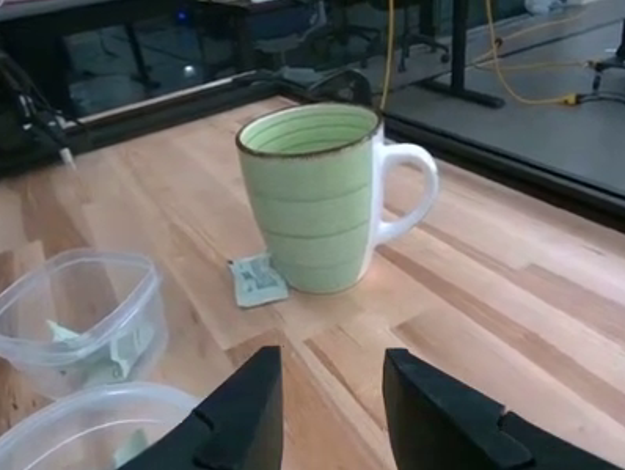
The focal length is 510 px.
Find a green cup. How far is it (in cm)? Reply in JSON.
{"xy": [319, 159], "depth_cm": 27.1}
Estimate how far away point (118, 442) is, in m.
0.22
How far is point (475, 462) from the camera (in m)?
0.06
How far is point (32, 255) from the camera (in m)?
0.44
